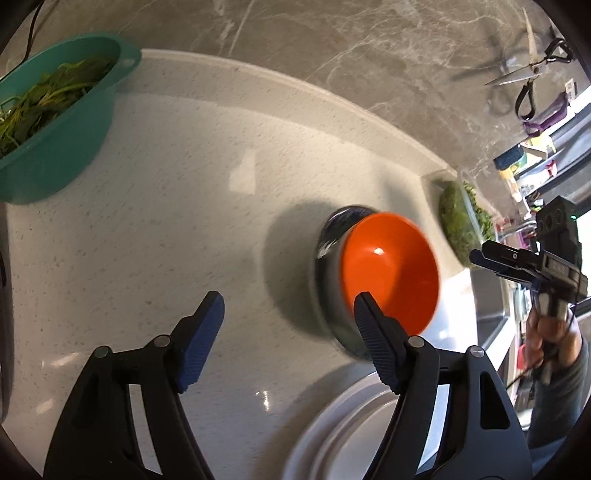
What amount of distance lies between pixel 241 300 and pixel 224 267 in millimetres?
34

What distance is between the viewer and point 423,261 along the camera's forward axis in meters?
0.238

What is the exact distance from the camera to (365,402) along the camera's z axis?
0.595 ft

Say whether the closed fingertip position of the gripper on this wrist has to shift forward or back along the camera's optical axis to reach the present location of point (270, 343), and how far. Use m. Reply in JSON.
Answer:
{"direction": "forward", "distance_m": 0.067}

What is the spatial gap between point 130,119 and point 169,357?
28.5cm

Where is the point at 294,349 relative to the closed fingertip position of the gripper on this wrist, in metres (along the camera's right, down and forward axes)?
(0.006, 0.074, 0.075)

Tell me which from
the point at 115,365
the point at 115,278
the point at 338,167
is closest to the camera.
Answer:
the point at 115,365

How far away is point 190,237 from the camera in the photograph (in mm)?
201

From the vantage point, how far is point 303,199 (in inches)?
10.88

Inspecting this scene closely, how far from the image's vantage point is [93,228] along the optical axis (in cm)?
15.6

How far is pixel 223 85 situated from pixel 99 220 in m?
0.226

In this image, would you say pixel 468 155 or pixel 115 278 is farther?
pixel 468 155

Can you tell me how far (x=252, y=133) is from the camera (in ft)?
0.922

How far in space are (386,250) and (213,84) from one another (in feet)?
1.020

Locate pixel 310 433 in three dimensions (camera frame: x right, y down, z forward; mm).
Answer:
(19, 179, 151)

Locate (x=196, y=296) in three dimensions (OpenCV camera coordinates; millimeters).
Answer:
(-82, 52, 185)

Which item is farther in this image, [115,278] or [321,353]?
[321,353]

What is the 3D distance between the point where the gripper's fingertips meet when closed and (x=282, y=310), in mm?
94

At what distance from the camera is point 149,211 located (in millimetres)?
189

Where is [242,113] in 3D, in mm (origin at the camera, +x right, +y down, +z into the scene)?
(-67, -179, 286)

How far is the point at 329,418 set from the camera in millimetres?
165

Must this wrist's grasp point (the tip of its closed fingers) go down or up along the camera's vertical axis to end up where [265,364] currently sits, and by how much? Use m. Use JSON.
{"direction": "down", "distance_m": 0.082}

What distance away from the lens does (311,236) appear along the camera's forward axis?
26.2 cm

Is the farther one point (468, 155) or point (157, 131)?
point (468, 155)

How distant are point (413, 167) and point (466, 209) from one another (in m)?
0.153

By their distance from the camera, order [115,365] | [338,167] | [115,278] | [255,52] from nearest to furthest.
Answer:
[115,365]
[115,278]
[255,52]
[338,167]

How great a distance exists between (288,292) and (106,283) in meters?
0.178
